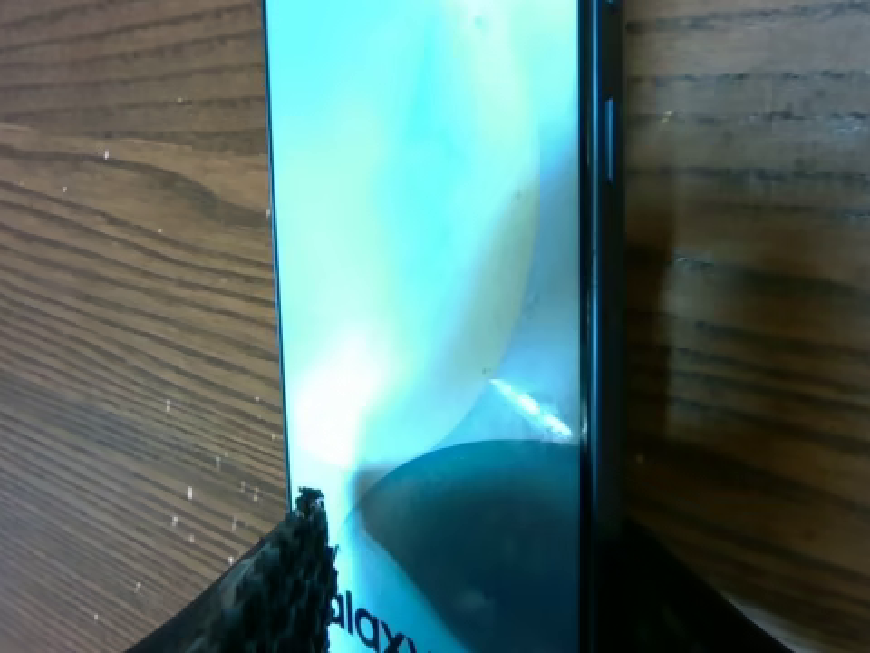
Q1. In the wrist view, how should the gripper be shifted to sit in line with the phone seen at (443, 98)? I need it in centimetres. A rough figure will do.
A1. left by 1 / up by 6

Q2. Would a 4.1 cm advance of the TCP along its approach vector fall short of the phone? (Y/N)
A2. N

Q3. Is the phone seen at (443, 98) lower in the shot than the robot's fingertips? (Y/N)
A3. N

